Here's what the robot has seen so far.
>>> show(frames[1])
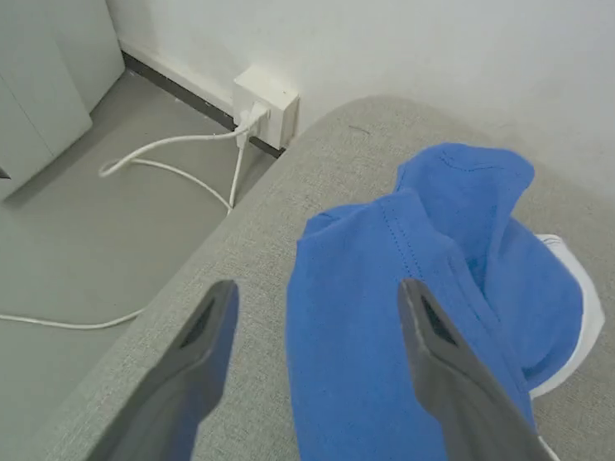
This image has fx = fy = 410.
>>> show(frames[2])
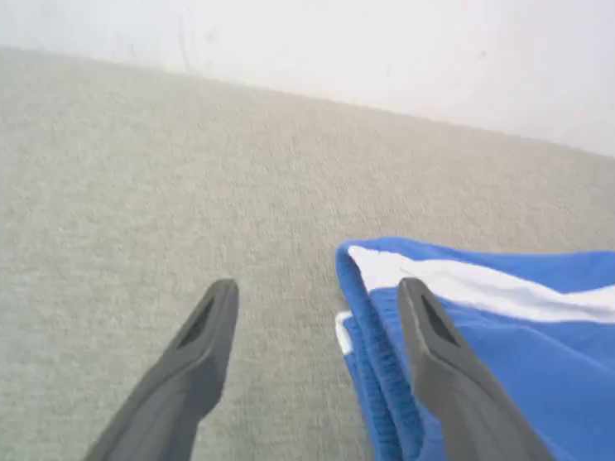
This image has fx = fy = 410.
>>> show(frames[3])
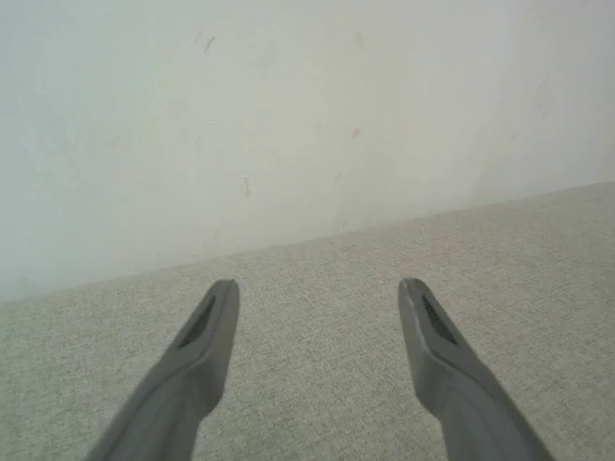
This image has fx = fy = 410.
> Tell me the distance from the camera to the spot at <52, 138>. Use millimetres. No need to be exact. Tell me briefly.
Maybe 321 mm.
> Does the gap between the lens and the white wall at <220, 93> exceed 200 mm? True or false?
True
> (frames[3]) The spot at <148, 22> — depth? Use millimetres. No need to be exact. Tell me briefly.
That's 312 mm.
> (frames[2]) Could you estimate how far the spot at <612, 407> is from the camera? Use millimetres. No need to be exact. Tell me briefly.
Depth: 174 mm.
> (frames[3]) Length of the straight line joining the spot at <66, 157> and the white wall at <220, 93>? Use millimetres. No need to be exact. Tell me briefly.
About 134 mm.
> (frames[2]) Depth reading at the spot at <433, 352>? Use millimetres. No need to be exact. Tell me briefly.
Estimated at 77 mm.
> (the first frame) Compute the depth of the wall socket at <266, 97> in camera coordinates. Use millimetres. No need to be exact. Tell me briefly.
I'd estimate 643 mm.
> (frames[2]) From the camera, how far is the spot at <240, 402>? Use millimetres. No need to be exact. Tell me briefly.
Somewhere near 167 mm.
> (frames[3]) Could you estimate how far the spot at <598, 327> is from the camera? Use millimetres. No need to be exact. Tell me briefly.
211 mm, roughly.
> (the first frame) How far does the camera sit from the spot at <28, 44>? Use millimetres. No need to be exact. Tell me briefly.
546 mm, roughly.
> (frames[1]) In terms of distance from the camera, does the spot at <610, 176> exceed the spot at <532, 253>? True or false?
True
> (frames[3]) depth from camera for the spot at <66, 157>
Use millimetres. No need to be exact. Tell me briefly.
Maybe 333 mm.
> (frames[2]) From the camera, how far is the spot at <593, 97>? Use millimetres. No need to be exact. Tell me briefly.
About 603 mm.
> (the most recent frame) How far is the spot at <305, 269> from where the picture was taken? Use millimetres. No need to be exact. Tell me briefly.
The depth is 271 mm.
